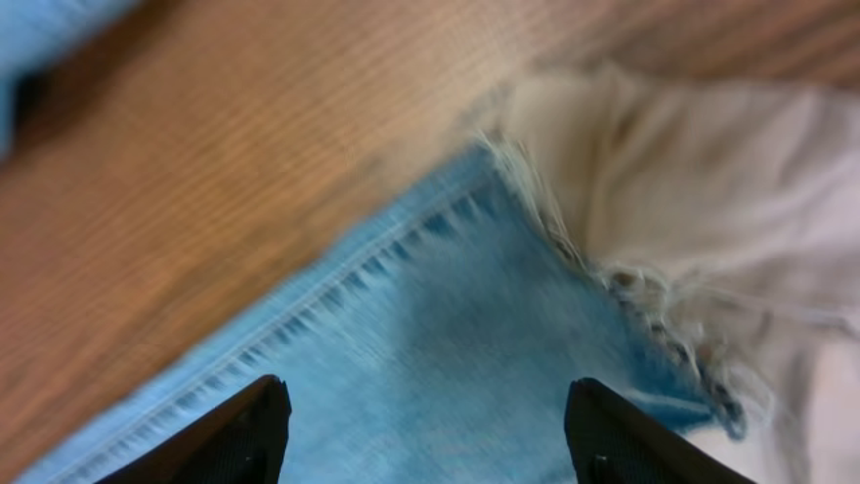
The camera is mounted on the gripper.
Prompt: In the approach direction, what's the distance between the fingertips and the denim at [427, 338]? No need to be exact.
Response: I'd say 7 cm.

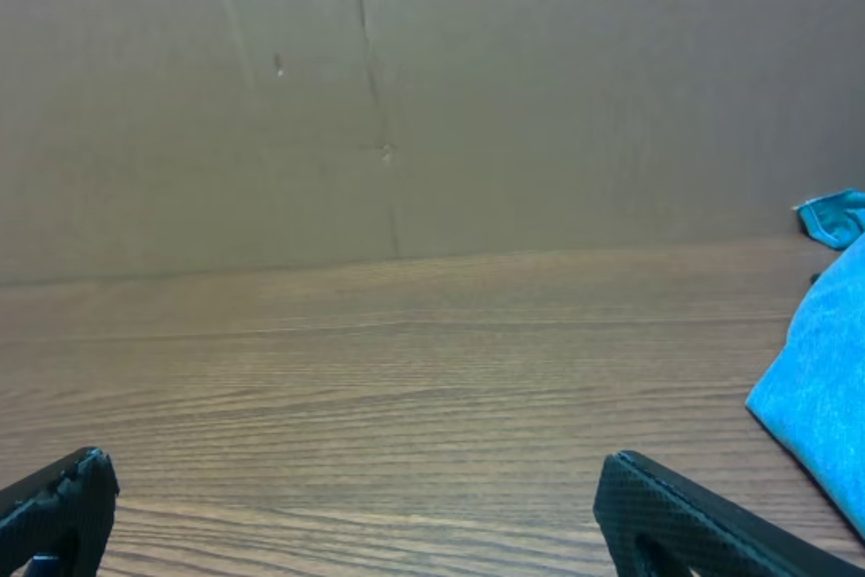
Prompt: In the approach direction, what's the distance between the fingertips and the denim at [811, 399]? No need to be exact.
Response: I'd say 18 cm.

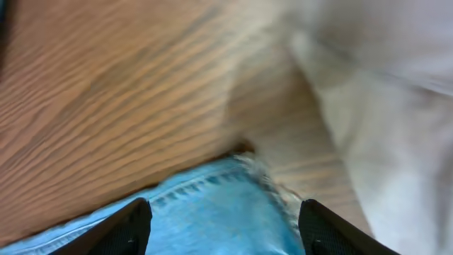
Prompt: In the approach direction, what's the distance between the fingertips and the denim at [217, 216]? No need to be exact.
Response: I'd say 8 cm.

